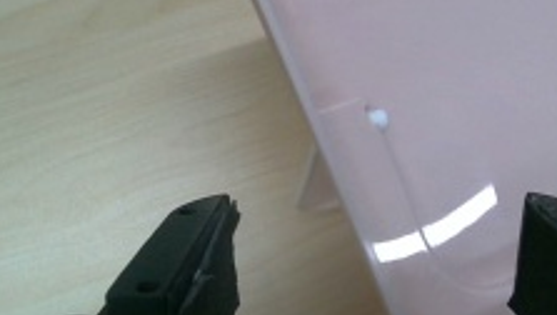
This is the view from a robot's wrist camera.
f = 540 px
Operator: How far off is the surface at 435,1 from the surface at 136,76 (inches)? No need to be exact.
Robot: 5 inches
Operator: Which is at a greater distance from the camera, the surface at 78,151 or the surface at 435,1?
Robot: the surface at 78,151
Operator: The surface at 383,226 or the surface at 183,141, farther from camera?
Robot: the surface at 183,141
